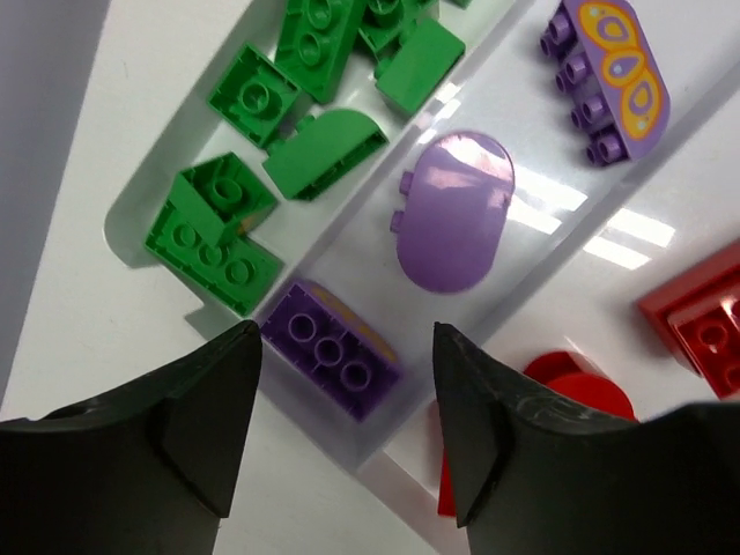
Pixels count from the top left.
Operator: Zoomed in at the top of this image and scrolling down, which of the small purple lego @ (597, 41) or the plain purple lego @ (458, 190) comes into view first?
Robot: the small purple lego
Operator: If the image were flipped horizontally, which would be further left, the small purple lego @ (597, 41) or the plain purple lego @ (458, 190)?
Robot: the small purple lego
Operator: Would a gripper entering from the left border of the photo reach the small purple lego @ (597, 41) sooner than one entering from the right border?
Robot: no
